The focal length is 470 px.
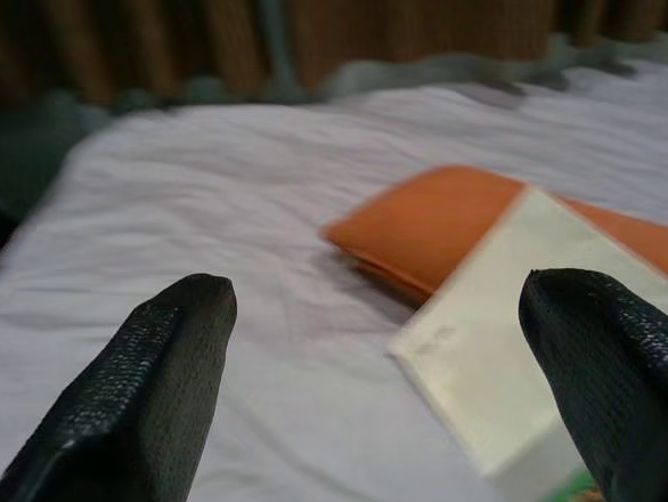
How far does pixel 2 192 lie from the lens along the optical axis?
976mm

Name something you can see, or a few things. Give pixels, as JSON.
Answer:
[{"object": "book", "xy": [512, 342]}]

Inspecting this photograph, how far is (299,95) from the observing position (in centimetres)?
93.7

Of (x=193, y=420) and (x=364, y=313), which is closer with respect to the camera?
(x=193, y=420)

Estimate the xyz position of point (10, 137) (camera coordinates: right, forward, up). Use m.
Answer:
(-0.639, 0.928, 0.224)

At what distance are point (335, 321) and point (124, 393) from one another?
16.47 inches

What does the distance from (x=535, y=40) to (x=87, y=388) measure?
37.87 inches

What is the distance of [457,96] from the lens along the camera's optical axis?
36.43 inches

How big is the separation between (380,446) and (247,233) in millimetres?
332

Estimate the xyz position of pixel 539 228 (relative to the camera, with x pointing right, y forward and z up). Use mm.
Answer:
(172, 378, 18)

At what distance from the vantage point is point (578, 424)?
0.08m

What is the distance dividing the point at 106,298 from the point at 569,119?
0.83 m

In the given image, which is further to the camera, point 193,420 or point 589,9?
point 589,9

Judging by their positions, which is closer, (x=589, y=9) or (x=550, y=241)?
(x=550, y=241)

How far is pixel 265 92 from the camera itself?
0.93 m

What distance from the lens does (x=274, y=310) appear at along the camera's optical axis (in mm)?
490

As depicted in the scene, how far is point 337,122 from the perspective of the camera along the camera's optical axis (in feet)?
2.82

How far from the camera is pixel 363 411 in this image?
39.4cm
